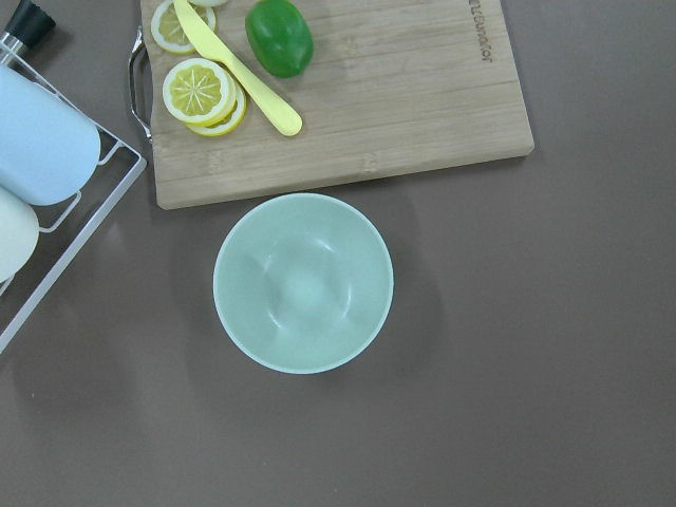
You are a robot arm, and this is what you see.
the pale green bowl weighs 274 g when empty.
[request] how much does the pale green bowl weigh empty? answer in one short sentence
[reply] it weighs 274 g when empty.
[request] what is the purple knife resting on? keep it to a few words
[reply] the knife is yellow, on the cutting board
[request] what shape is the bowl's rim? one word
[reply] round
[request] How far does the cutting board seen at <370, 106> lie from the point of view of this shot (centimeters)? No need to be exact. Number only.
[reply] 44
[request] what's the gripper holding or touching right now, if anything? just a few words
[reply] nothing that can be seen
